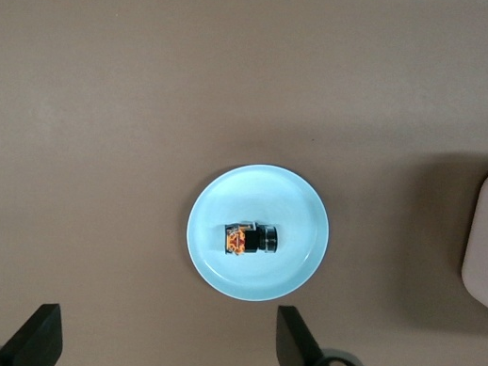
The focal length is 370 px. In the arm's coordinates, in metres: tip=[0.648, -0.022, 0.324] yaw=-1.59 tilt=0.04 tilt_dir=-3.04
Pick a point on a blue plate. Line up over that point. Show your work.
Blue plate: pixel (261, 193)
Going straight down, the gripper lands at: (183, 203)
Offset right in the image ≈ 0.104 m
Offset up in the image ≈ 0.012 m
Image right, in the arm's axes = (cos(yaw), sin(yaw)) = (cos(-1.59), sin(-1.59)) = (-0.019, -1.000)
Image up, in the arm's axes = (-sin(yaw), cos(yaw)) = (1.000, -0.019)
Move = offset right × image right + offset up × image up = 0.104 × (-0.019, -1.000) + 0.012 × (1.000, -0.019) = (0.010, -0.104) m
Goal = tip + move = (0.648, -0.022) + (0.010, -0.104) = (0.658, -0.126) m
Length of the move = √(0.010² + (-0.104)²) = 0.104 m
Lined up before the move (within 0.02 m)? 0.104 ≥ 0.02, so no
